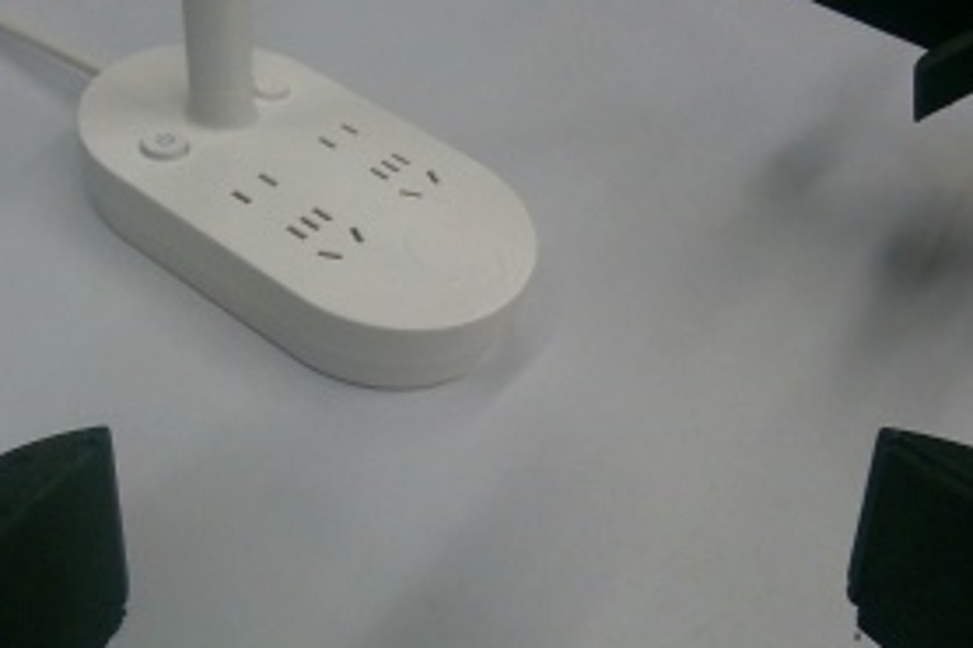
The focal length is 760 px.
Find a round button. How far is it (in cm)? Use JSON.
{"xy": [162, 145], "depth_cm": 25.6}
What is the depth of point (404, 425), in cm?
24.3
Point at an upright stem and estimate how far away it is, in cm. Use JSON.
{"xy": [218, 43], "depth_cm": 24.5}
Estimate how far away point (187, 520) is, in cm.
21.3
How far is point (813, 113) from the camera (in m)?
0.41
